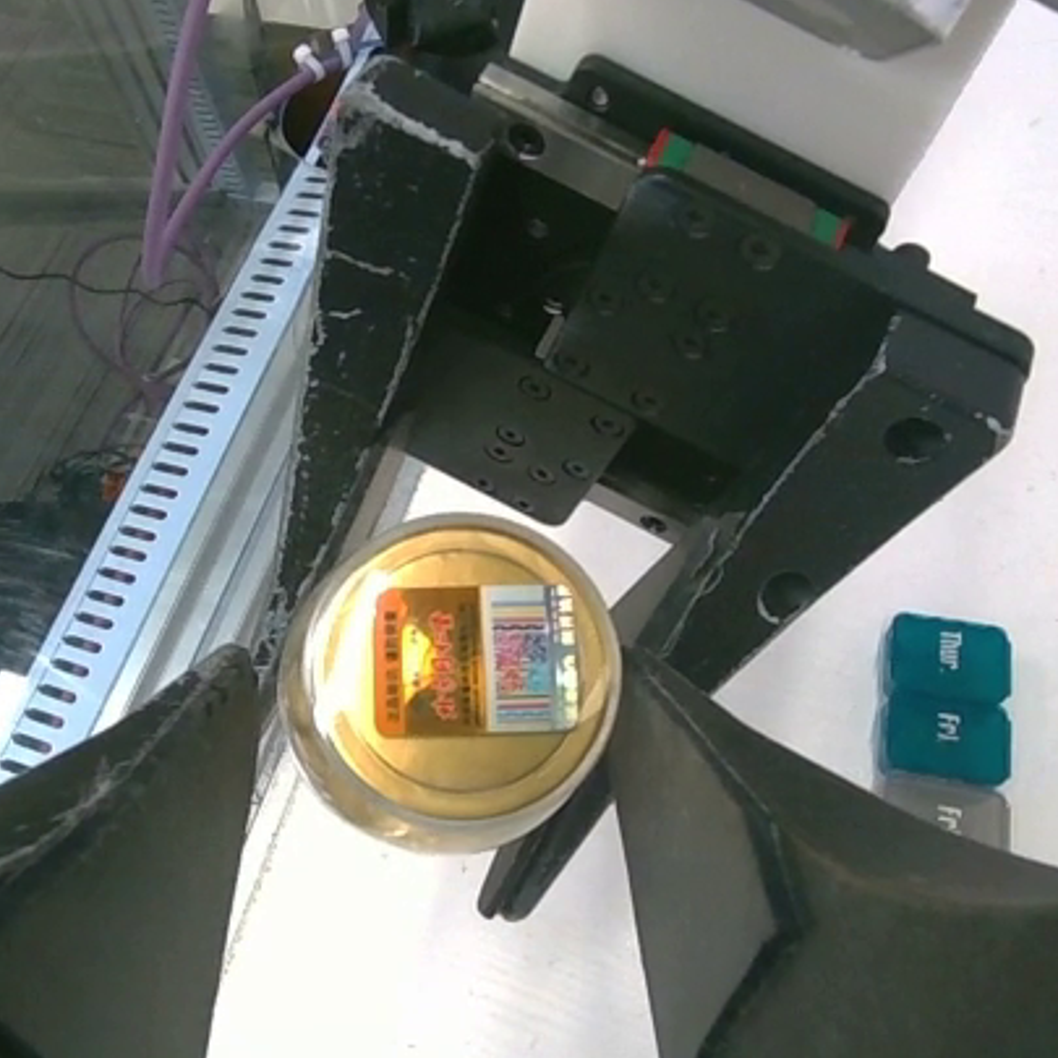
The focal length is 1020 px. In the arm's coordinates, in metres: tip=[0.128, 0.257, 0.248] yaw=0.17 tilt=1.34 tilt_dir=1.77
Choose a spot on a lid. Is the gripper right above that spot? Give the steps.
Lid: at (453, 672)
Going straight down, the gripper lands at: (433, 671)
Error right in the picture ≈ 0.006 m
Error up in the picture ≈ -0.009 m
Picture right, in the arm's axes = (cos(yaw), sin(yaw)) = (cos(0.17), sin(0.17)) = (0.986, 0.169)
Picture up, in the arm's axes = (-sin(yaw), cos(yaw)) = (-0.169, 0.986)
Move = error right · picture right + error up · picture up = 0.006 · (0.986, 0.169) + (-0.009) · (-0.169, 0.986) = (0.007, -0.008) m
Goal = tip + move = (0.128, 0.257) + (0.007, -0.008) = (0.135, 0.249) m
Length of the move = √(0.007² + (-0.008)²) = 0.011 m
Lined up (within 0.02 m)? 0.011 < 0.02, so yes
